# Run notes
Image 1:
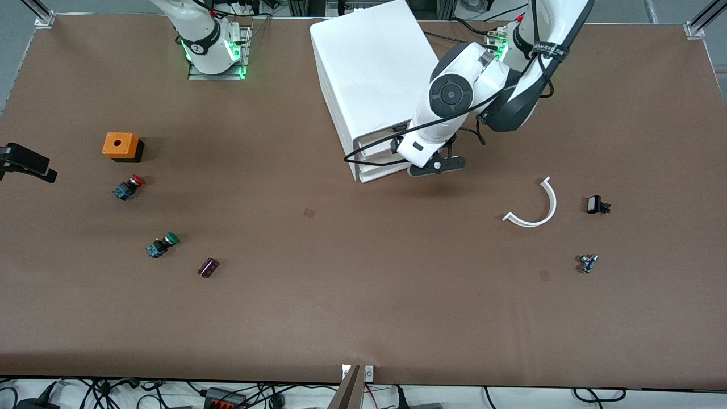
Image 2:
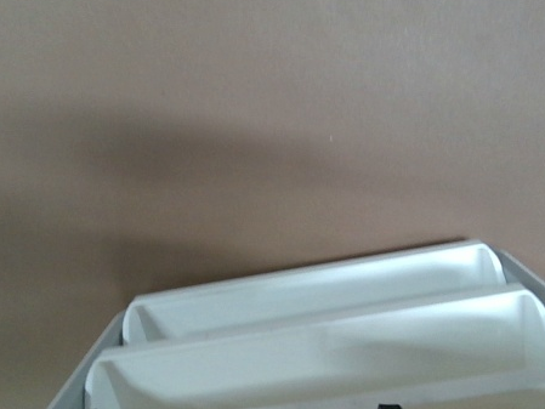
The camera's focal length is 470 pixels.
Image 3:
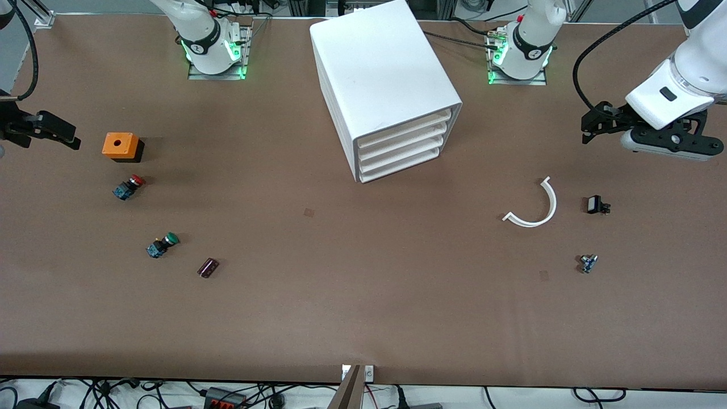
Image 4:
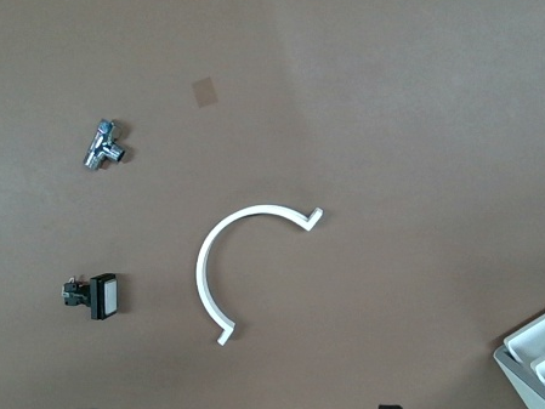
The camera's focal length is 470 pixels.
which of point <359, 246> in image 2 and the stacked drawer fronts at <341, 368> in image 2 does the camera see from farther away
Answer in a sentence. From the camera's viewpoint, the farther of point <359, 246> in image 2 and the stacked drawer fronts at <341, 368> in image 2 is point <359, 246> in image 2.
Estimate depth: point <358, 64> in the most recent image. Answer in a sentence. Relative to the camera, point <358, 64> in the most recent image sits at a depth of 54.3 cm.
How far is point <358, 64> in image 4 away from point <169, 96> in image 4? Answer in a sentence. In the real scene, point <358, 64> in image 4 and point <169, 96> in image 4 are separated by 21.9 cm, point to point.
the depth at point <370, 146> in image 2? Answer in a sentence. Looking through the camera, point <370, 146> in image 2 is about 31.2 cm away.
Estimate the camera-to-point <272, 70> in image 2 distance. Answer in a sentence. From the lens, point <272, 70> in image 2 is about 30.1 cm away.
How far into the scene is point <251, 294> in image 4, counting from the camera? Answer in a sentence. Point <251, 294> in image 4 sits 56.2 cm from the camera.
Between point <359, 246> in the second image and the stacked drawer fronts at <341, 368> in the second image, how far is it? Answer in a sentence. The 3D distance between the stacked drawer fronts at <341, 368> in the second image and point <359, 246> in the second image comes to 10.1 cm.
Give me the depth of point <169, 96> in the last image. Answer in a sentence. Point <169, 96> in the last image has a depth from the camera of 55.0 cm.
